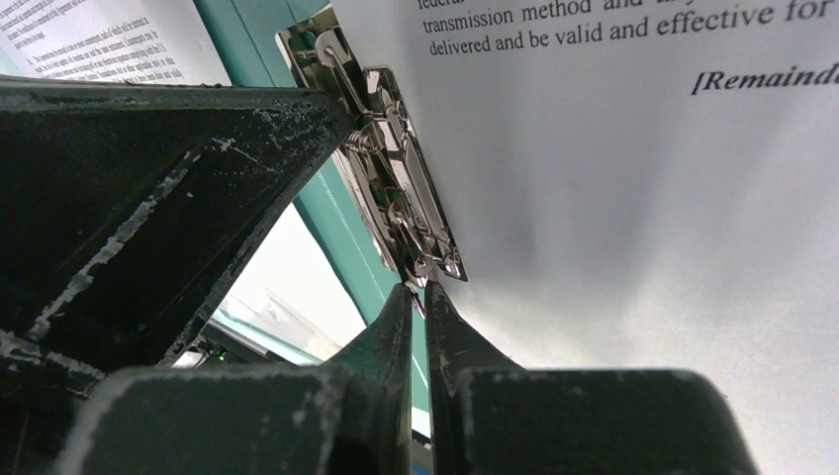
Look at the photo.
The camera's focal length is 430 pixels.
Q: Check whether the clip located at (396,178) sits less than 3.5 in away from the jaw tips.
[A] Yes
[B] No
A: A
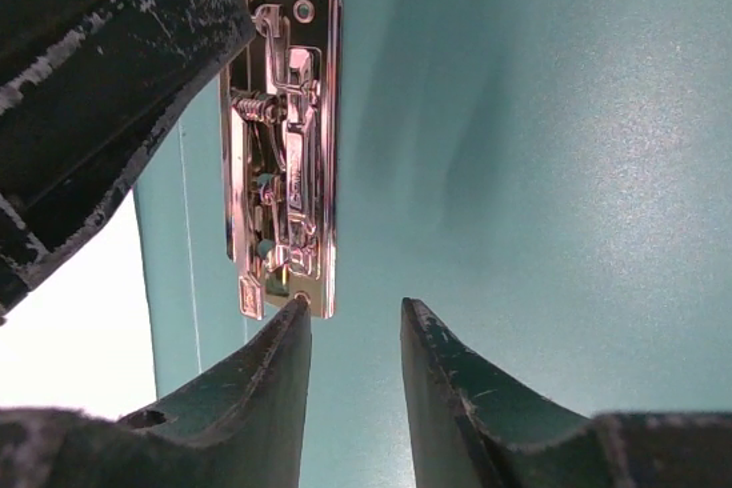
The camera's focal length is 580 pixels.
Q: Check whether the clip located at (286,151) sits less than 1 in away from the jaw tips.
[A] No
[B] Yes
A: A
